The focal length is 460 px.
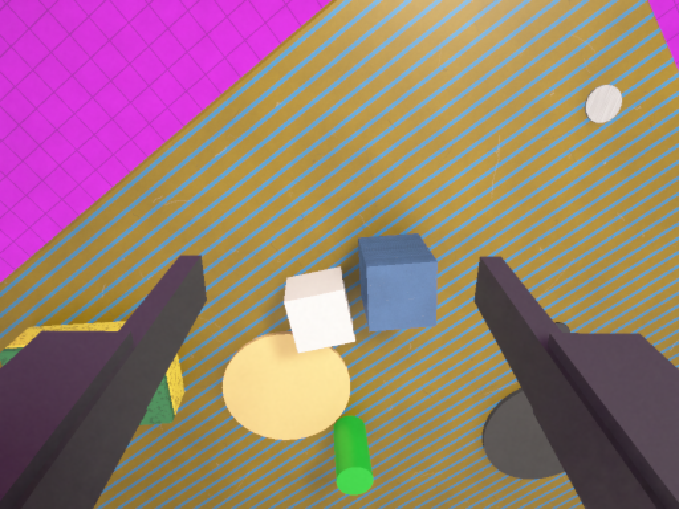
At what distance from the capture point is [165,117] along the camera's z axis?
0.998 metres

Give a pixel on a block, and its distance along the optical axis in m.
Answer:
(398,281), 0.268 m

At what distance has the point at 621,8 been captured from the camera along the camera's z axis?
0.270 metres

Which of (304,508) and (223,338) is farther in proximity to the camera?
(304,508)

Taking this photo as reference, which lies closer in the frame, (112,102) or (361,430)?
(361,430)

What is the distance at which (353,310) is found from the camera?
331 millimetres

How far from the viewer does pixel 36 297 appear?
314 millimetres

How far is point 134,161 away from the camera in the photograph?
1027mm

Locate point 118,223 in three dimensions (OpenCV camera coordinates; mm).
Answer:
(-143, -20, 299)

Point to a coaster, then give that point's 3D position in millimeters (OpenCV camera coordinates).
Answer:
(285, 387), at (-40, 100, 346)

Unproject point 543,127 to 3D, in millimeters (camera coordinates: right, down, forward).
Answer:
(128, -80, 292)

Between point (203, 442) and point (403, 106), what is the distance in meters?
0.292

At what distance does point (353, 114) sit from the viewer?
11.12 inches

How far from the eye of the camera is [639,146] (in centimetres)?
30.0

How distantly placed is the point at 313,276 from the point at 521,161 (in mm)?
155

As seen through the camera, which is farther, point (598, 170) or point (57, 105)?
point (57, 105)

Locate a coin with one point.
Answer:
[602,104]

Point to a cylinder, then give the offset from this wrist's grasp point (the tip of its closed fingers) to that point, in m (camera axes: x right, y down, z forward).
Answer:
(352, 456), offset (0.009, 0.136, 0.206)

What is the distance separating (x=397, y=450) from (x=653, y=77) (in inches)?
12.62

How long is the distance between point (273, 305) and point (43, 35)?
0.945 meters

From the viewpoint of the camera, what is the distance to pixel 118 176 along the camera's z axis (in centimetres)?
103.7
